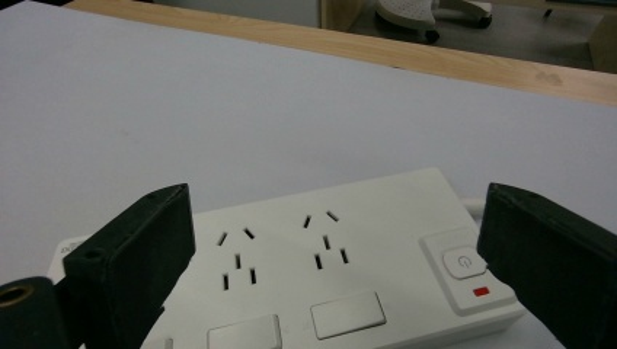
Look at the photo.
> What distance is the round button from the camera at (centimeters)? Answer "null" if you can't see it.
14.2 centimetres
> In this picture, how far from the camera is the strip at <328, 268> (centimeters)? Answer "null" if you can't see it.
14.6 centimetres
